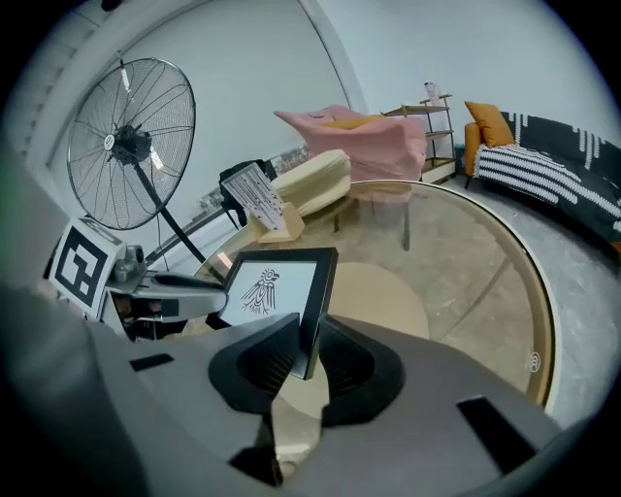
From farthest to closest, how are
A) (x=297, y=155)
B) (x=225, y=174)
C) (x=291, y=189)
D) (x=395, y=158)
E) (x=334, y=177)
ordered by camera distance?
(x=297, y=155) > (x=225, y=174) > (x=395, y=158) > (x=334, y=177) > (x=291, y=189)

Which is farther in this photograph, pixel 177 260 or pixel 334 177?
pixel 177 260

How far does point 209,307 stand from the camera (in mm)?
142

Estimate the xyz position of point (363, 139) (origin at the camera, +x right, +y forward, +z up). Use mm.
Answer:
(195, 470, 396)

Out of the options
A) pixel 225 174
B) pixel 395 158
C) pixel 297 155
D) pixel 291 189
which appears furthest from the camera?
pixel 297 155

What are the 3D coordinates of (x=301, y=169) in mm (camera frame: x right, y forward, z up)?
(-27, 347, 189)

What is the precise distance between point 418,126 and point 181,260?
198.4cm

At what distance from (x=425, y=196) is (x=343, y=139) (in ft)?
1.47

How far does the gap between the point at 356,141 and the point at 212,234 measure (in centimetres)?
113.2

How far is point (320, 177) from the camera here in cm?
26.9

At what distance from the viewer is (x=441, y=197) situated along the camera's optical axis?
0.20 meters

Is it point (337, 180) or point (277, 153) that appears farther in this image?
point (277, 153)

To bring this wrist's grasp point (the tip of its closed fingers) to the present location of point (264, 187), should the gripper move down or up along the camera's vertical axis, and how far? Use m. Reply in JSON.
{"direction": "up", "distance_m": 0.139}

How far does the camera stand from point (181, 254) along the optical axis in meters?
1.00

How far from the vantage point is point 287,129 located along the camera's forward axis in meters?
0.98

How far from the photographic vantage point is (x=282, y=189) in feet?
0.82

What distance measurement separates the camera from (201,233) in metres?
1.00

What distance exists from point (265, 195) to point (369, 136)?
18.97 inches

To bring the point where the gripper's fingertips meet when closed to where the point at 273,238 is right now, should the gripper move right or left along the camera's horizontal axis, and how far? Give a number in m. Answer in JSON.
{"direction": "left", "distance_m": 0.069}

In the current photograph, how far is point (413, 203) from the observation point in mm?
259

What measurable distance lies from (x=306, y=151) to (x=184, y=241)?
1179mm

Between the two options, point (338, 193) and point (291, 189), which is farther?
point (338, 193)

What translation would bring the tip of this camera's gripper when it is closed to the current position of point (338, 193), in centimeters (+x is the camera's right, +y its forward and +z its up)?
(6.5, 20.4, 16.4)

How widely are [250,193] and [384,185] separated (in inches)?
11.35

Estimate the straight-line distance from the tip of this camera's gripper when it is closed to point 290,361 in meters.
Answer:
0.04

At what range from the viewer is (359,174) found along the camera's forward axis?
62.4cm

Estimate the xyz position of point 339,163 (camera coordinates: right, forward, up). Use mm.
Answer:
(58, 286, 170)
